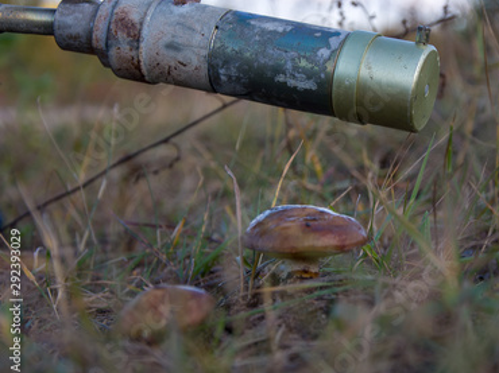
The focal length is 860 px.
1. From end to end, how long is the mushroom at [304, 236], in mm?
about 71 millimeters
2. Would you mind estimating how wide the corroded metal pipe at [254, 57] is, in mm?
about 48 millimeters
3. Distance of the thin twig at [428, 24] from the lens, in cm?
about 69.7 centimeters
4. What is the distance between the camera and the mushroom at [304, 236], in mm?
about 491 millimeters
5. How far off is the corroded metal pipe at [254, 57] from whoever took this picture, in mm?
about 505 millimeters
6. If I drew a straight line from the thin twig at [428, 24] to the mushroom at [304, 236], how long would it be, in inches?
about 10.7 inches
